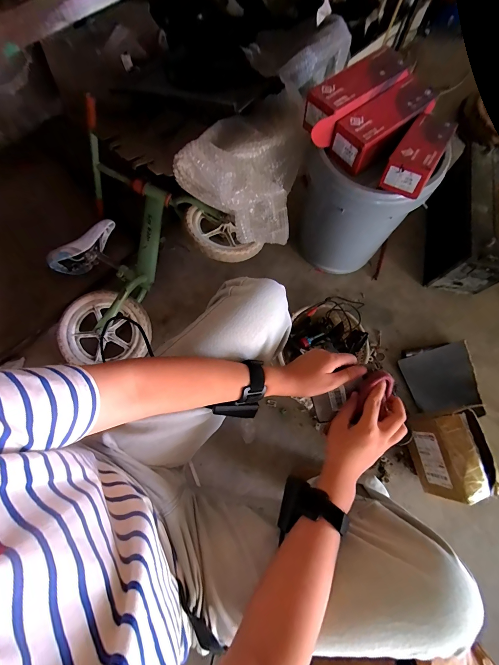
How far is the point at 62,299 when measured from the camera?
3.809ft

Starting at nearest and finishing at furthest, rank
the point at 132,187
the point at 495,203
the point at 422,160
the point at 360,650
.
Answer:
1. the point at 360,650
2. the point at 422,160
3. the point at 495,203
4. the point at 132,187

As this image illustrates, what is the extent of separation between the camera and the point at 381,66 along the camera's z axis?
60.0 centimetres

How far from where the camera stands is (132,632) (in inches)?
7.01

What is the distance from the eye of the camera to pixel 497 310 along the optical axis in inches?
35.63

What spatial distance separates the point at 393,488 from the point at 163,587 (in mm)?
739

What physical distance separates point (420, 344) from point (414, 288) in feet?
0.652

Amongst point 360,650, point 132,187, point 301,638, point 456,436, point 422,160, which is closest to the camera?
point 301,638

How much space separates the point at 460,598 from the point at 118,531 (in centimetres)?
37.5

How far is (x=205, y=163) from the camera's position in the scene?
2.028ft

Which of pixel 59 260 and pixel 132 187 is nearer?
pixel 59 260

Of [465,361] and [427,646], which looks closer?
[427,646]

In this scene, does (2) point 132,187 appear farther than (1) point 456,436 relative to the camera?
Yes

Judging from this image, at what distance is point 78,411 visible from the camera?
25.5cm

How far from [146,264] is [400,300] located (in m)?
0.840

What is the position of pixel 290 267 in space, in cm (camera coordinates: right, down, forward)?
(13.9, -21.9, 94.9)

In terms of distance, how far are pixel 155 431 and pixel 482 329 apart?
1009mm

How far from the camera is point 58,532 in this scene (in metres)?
0.185

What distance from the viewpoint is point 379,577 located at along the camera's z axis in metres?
0.333

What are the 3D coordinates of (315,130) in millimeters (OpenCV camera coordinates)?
(136, -419, 582)

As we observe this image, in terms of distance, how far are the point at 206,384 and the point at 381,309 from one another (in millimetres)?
765

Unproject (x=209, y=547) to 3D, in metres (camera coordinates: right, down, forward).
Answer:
(-0.060, 0.318, 0.415)

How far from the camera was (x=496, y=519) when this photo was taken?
751 mm
